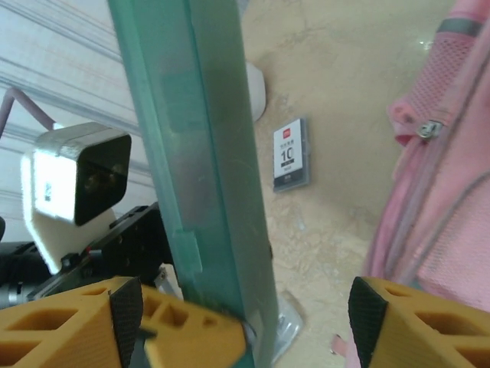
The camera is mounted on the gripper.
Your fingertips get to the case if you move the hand 0.7 inches to the left, 1.6 inches up and 1.4 inches forward.
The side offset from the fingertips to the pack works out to 2.1 inches to the right.
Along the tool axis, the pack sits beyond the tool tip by 10.7 inches.
